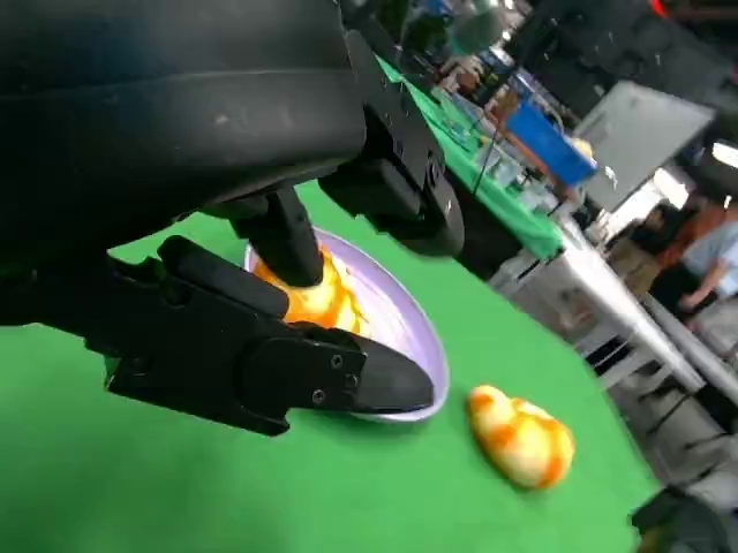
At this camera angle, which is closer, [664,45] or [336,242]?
[336,242]

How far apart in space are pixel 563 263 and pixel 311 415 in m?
0.914

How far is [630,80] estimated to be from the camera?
6.897 ft

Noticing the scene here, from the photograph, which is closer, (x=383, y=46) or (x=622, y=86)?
(x=383, y=46)

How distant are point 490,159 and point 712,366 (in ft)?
5.842

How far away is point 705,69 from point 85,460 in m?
2.564

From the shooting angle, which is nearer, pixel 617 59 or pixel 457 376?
pixel 457 376

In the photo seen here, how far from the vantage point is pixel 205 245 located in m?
0.337

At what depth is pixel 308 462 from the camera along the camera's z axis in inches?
10.19

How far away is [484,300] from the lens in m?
0.677

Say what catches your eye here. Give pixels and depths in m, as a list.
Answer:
- plate [415,334]: 0.423 m
- loose bread [521,436]: 0.373 m

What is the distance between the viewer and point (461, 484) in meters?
0.335

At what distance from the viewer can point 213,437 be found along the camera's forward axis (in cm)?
23.2

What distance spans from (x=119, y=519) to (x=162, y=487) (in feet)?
0.069

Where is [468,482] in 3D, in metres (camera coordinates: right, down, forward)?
(0.071, 0.155, 0.342)

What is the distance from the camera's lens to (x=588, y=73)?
218.8 cm

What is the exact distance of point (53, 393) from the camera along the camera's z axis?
196mm

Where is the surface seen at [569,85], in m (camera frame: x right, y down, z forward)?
(0.965, -0.963, 2.244)
